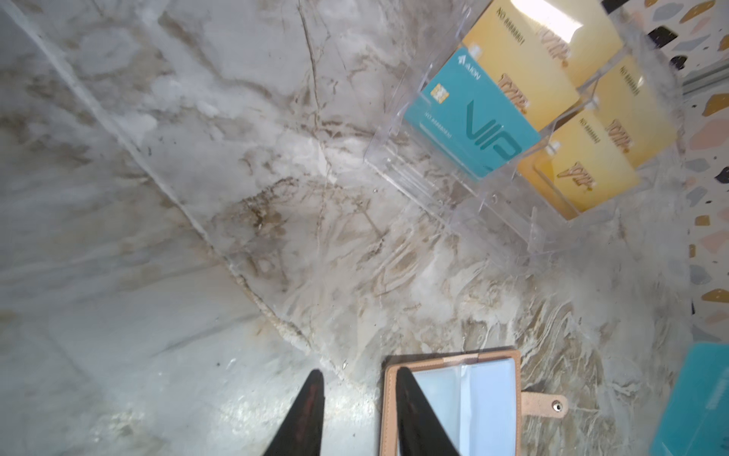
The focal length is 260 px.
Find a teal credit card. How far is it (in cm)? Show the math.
Position in the image: (461, 111)
Opposite edges: (432, 80), (504, 164)
Size in pixels = √((504 − 432)² + (164 − 80)²) = 111 px
Physical size ≈ 8.4 cm
Depth = focal length × physical size / size in pixels = 260 × 8.4 / 111 = 19.7 cm
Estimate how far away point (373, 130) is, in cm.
21.0
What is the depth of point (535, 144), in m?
0.195
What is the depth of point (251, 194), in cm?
16.8
